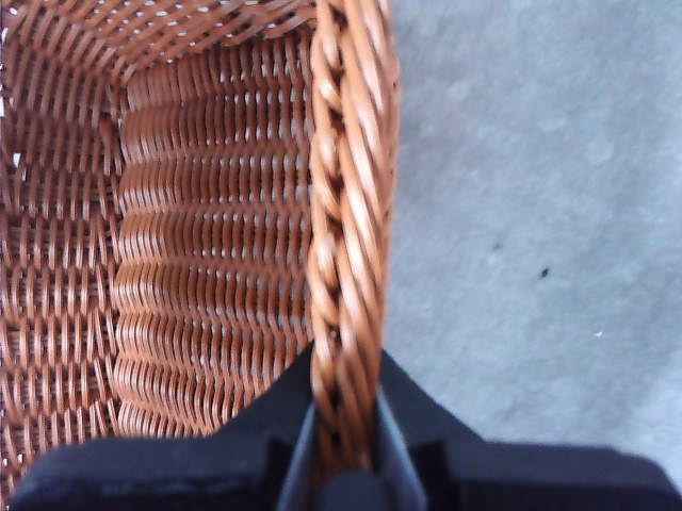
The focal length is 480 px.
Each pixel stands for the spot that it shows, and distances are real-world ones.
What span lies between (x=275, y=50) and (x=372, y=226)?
6.14 inches

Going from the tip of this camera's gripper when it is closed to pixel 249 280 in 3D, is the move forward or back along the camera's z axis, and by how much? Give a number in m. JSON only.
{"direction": "forward", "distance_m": 0.081}

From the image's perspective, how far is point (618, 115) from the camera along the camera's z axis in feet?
0.700

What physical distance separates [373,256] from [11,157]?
21.7 cm

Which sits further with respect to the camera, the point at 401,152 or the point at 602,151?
the point at 401,152

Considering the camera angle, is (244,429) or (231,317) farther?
(231,317)

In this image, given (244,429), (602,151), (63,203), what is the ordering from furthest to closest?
1. (63,203)
2. (602,151)
3. (244,429)

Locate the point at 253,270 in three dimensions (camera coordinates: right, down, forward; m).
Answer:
(-0.043, 0.008, 0.214)

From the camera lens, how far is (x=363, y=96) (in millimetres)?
92

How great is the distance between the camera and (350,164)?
0.308ft

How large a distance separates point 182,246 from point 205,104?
0.230 feet

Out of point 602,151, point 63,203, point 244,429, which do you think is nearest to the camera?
point 244,429

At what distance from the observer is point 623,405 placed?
203 millimetres

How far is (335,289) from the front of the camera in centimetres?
9.6

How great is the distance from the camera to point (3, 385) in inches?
8.77

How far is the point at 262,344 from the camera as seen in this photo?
0.208 metres

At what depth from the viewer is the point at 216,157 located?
0.231 m

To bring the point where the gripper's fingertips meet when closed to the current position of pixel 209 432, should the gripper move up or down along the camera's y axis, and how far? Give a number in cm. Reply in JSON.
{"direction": "down", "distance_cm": 5.5}

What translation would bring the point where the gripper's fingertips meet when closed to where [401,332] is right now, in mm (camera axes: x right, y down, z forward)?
(26, 14, 110)

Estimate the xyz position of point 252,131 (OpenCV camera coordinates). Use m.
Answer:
(-0.045, -0.057, 0.222)

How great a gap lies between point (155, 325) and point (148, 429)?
5.0 cm

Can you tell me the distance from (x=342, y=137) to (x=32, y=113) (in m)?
0.209

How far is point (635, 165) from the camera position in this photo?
0.209m

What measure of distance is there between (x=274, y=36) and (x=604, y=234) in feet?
0.560

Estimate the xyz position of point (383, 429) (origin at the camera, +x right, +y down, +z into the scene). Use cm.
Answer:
(0.6, 3.2, 8.9)

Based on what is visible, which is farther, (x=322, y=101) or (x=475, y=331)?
(x=475, y=331)

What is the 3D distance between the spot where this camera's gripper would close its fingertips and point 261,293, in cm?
8.6
